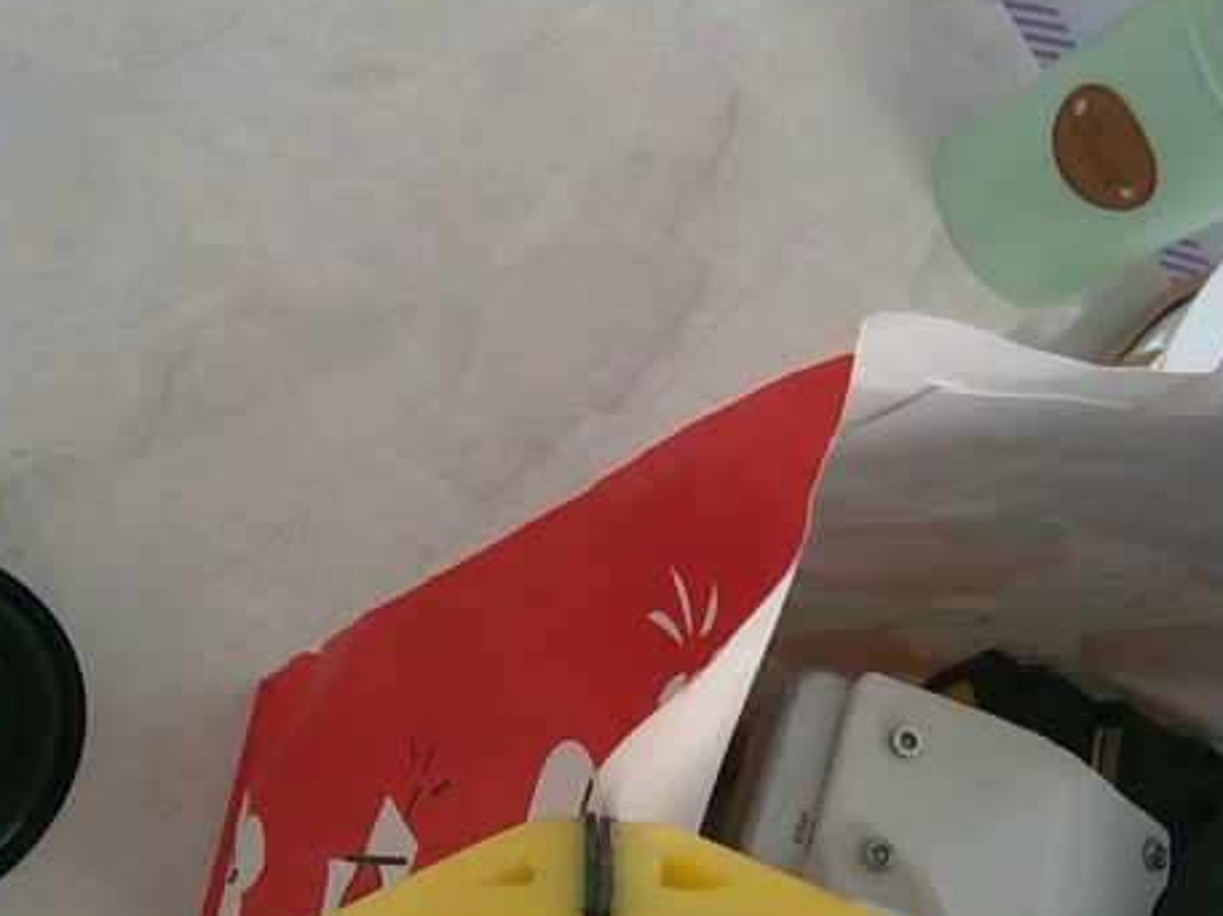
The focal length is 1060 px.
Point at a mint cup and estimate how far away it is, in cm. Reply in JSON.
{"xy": [1165, 124], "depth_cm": 43.4}
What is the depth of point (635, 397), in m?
0.409
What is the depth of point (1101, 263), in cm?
50.0
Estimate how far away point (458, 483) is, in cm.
36.4
